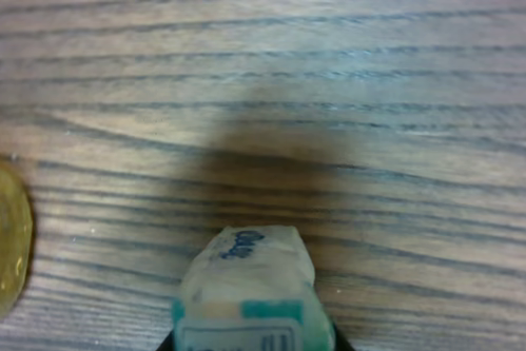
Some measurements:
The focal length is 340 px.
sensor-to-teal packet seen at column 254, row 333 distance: 5.9cm
